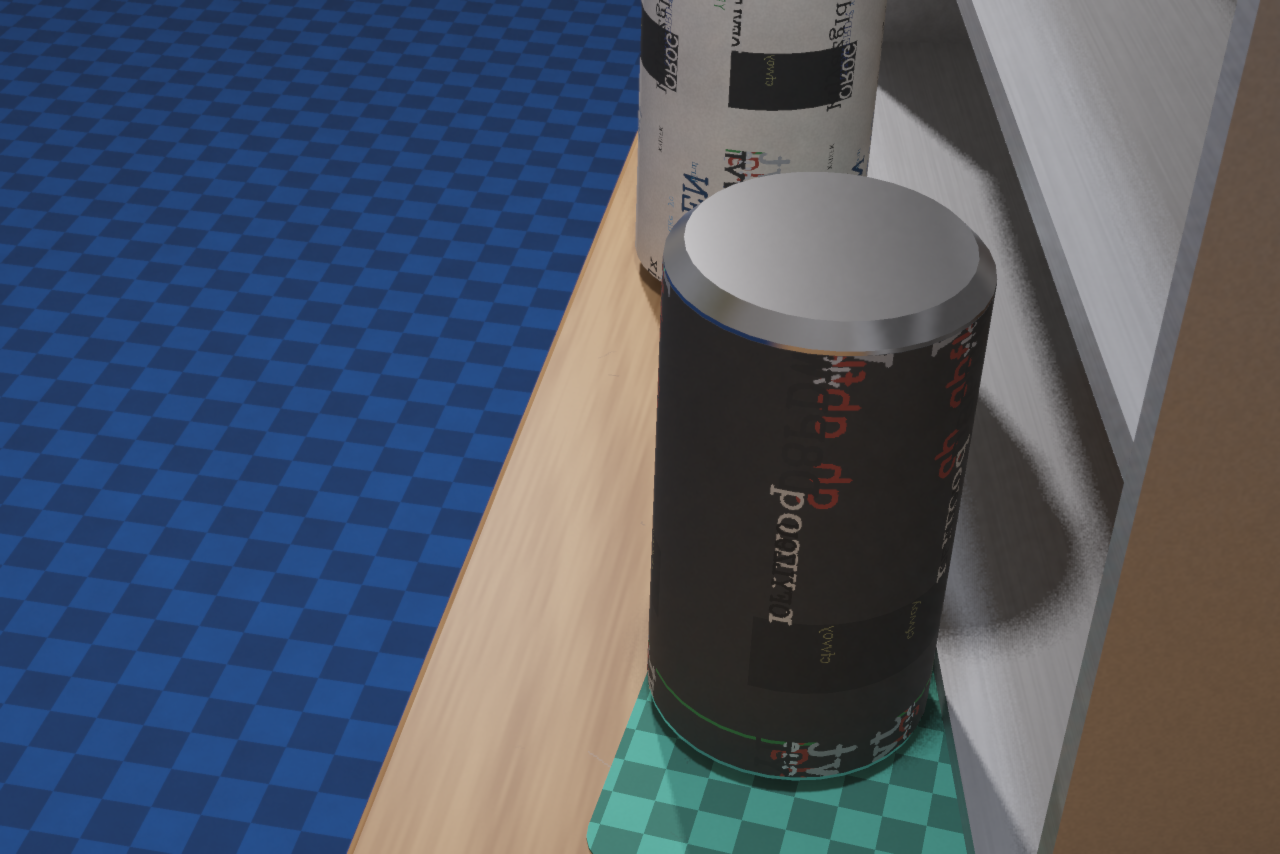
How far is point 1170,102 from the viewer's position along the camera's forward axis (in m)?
0.36

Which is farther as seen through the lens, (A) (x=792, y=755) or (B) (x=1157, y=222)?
(A) (x=792, y=755)

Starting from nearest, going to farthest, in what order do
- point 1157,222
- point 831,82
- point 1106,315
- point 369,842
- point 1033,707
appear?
point 1106,315 < point 1157,222 < point 369,842 < point 1033,707 < point 831,82

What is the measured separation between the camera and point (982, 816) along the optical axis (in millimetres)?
383

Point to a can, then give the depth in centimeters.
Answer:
(809, 466), 34.3 centimeters

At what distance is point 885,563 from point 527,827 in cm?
9.9

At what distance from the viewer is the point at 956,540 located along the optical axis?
0.46 meters

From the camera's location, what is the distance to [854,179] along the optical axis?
37.2 centimetres

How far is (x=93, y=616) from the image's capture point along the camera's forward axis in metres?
1.65

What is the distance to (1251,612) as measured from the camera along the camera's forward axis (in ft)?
0.90

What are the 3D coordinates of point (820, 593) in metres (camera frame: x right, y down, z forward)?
(0.037, 0.034, 0.361)

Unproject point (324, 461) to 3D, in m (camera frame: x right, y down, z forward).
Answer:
(-0.327, 0.036, 1.848)

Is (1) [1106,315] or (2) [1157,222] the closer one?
(1) [1106,315]

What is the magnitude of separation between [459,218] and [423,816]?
191.5 cm

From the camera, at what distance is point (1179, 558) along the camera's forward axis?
26.8cm

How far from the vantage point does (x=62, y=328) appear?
80.18 inches

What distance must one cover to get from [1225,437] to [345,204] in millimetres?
2102

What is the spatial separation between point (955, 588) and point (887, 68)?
303 millimetres
